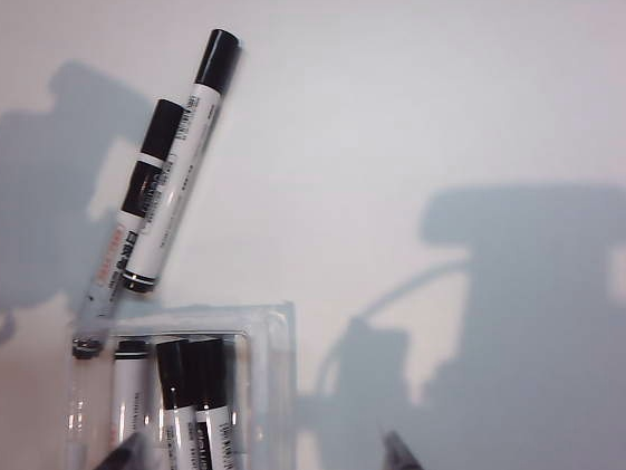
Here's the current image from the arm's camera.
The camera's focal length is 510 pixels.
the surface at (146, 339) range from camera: 26.5 cm
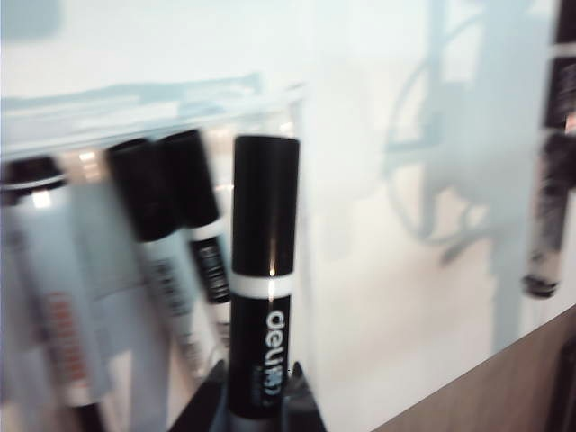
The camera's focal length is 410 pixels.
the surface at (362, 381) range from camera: 25.1 cm
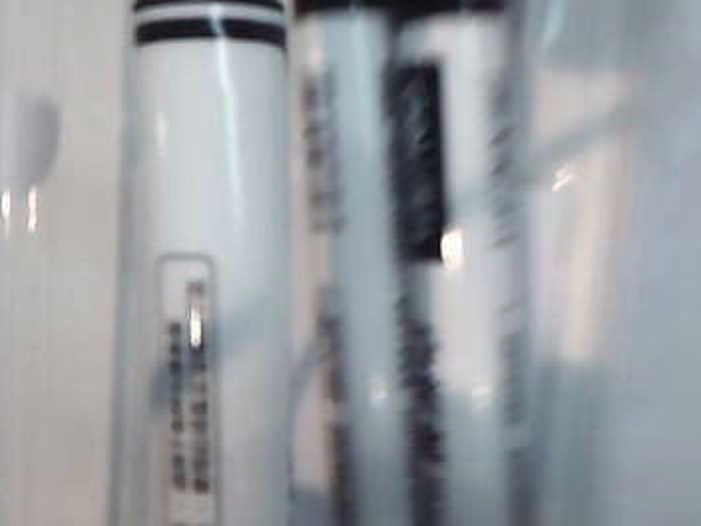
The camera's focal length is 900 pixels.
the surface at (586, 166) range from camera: 13.6 cm
